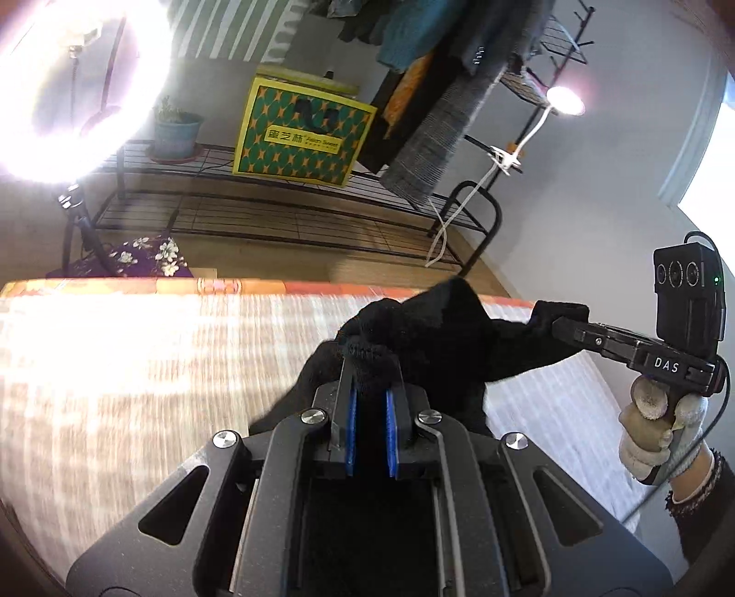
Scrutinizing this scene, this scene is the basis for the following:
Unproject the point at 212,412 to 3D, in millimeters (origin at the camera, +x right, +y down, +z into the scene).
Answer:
(-126, 96, 193)

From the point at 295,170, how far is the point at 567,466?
0.922 m

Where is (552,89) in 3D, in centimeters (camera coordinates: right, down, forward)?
(56.3, -62.2, 55.2)

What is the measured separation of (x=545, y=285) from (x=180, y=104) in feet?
5.286

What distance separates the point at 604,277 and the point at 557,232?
34.2 centimetres

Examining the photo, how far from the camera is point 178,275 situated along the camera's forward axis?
1.491ft

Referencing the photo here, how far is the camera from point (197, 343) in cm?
22.7

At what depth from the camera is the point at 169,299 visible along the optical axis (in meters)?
0.240

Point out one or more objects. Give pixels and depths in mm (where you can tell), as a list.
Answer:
- potted plant [177,133]: 556 mm
- black wire rack [294,221]
- yellow-green box [299,133]: 673 mm
- checked cloth-covered table [138,368]: 181 mm
- black knit garment [432,340]

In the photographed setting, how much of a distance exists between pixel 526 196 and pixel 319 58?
123.5 centimetres

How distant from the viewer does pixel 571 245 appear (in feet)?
3.597

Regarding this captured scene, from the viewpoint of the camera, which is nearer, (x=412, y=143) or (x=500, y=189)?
(x=412, y=143)

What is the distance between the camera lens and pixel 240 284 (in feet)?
0.973

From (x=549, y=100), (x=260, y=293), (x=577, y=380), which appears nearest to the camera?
(x=260, y=293)

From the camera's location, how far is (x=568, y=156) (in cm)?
106.7

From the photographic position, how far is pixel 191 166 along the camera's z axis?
66.2 cm

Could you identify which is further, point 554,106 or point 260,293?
point 554,106

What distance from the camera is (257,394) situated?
8.75 inches
